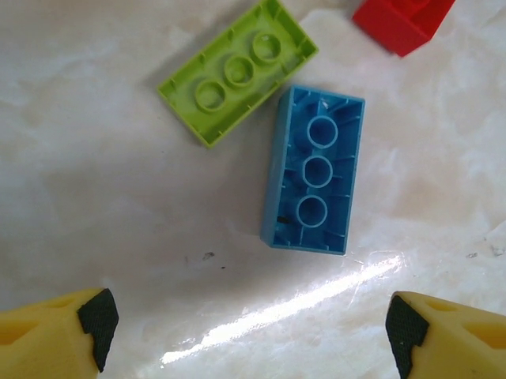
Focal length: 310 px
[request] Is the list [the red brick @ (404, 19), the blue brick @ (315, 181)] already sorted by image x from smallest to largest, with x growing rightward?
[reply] No
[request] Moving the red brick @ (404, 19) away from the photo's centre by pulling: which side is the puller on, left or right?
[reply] Right
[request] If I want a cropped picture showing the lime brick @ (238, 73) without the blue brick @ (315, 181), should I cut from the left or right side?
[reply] Right
